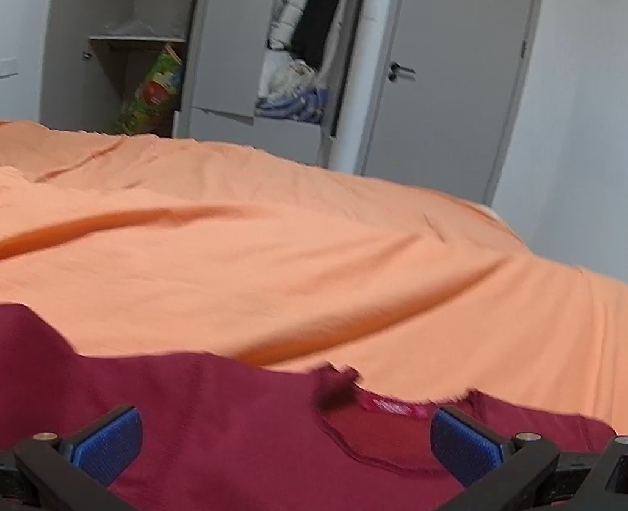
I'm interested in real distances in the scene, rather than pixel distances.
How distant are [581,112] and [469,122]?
2.190 ft

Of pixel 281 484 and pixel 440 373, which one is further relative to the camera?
pixel 440 373

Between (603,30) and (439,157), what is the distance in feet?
4.128

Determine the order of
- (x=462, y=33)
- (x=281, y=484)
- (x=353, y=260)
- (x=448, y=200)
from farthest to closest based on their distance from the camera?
(x=462, y=33) → (x=448, y=200) → (x=353, y=260) → (x=281, y=484)

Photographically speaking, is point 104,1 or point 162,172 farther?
point 104,1

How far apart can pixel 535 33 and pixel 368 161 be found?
4.132ft

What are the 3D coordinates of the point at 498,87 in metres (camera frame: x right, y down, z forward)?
(1.037, -0.952, 2.264)

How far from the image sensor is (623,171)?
1.702 meters

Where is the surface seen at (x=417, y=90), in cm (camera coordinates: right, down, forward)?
(57.4, -91.2, 233.4)

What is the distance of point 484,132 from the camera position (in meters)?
2.382

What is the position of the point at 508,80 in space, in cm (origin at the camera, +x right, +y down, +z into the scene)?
(109.3, -98.9, 223.9)

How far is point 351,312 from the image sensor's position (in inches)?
16.16

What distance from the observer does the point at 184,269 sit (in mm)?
434

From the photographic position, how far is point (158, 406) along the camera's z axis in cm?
25.6

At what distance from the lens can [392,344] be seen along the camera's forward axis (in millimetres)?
408

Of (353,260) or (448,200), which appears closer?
(353,260)

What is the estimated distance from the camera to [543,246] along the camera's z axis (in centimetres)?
238.9

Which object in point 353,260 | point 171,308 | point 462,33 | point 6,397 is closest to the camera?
point 6,397

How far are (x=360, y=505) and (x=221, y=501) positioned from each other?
2.98 inches

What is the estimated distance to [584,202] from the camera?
2023mm

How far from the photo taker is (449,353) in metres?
0.410

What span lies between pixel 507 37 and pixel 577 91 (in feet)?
1.631

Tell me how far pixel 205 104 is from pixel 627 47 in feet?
7.461
